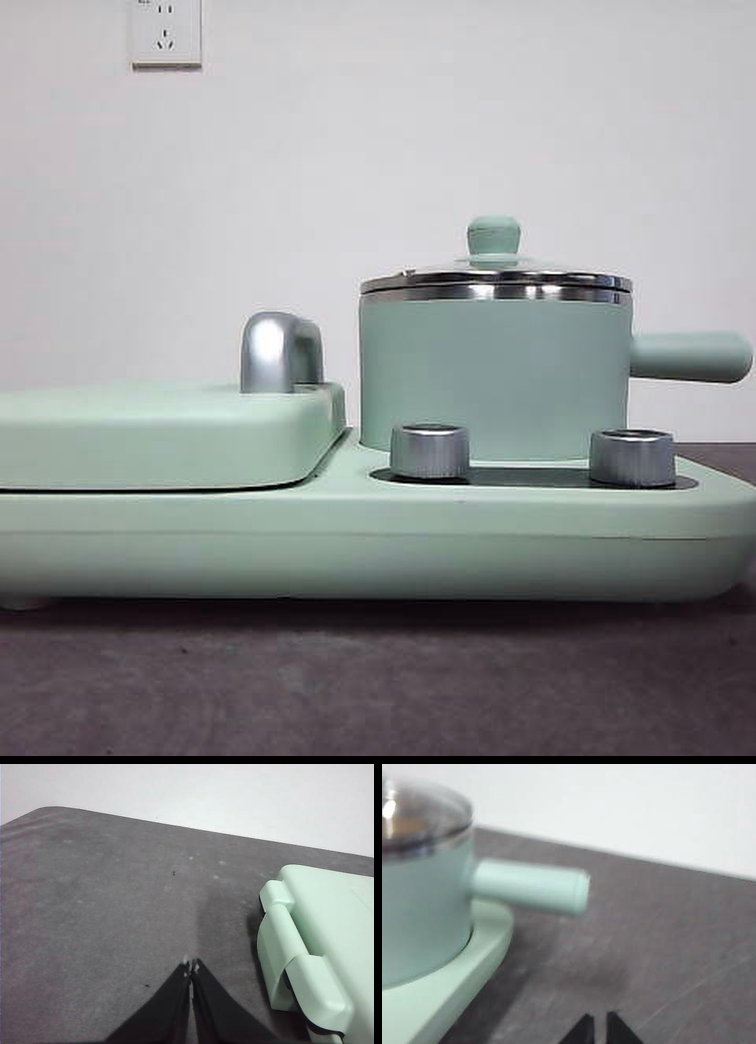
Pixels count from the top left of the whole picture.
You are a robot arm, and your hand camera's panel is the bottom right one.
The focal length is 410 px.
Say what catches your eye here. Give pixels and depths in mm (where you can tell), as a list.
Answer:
- lid (383, 807)
- steamer (383, 913): 239 mm
- side handle (532, 888): 277 mm

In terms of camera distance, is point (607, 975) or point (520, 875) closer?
point (520, 875)

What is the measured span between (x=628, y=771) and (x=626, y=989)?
0.417 m

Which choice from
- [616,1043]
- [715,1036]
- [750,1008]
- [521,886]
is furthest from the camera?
[750,1008]

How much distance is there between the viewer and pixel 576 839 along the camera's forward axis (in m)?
0.739

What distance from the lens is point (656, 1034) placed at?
0.322m

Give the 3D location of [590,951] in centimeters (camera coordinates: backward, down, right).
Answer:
(-42.7, 5.0, 2.3)

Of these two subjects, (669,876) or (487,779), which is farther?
(487,779)

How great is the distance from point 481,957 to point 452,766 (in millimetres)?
540

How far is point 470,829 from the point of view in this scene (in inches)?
11.12

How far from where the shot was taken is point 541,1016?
0.331m

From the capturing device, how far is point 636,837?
708mm

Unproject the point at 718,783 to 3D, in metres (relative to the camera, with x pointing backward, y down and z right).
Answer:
(-0.638, -0.187, 0.233)

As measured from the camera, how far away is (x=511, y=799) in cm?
74.1

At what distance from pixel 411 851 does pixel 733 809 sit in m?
0.551

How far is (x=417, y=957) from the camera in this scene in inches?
10.40

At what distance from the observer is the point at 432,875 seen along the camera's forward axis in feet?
0.823

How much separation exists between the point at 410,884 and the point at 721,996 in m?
0.287
